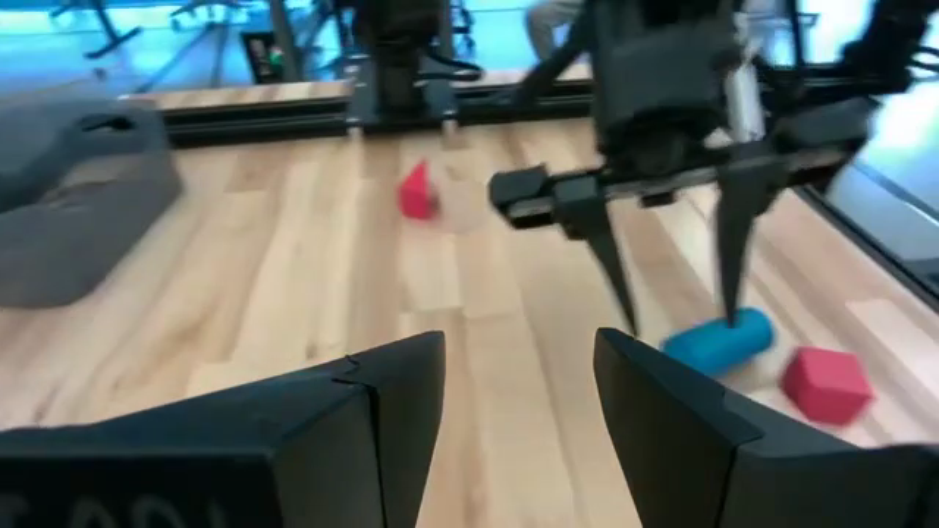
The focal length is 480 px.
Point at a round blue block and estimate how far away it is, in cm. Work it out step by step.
Position in the image: (712, 346)
Opposite edges: (711, 322), (728, 369)
Size in the image = √((728 − 711)² + (369 − 322)²) = 50 px
Actual size ≈ 2.9 cm
Distance from the camera = focal length × actual size ÷ size in the image = 480 × 2.9 ÷ 50 = 27.8 cm
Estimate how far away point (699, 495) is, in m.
0.065
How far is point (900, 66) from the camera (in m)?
0.597
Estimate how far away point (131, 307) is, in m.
0.348
